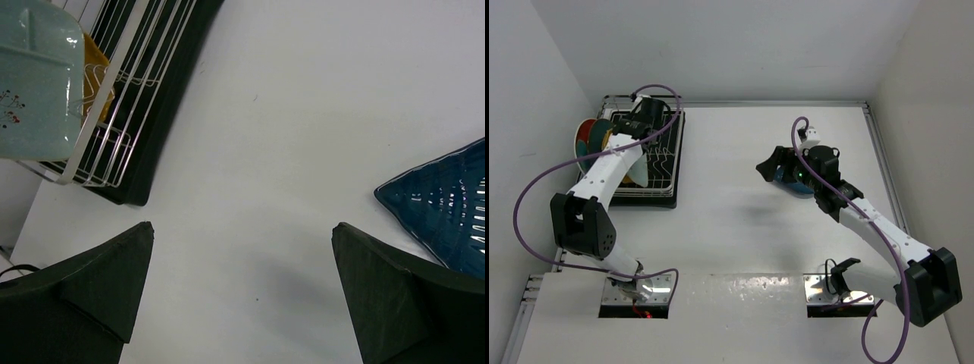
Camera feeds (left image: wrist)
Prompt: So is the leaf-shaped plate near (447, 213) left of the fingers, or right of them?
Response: Right.

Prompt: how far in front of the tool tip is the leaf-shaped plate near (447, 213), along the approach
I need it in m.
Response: About 0.072 m.

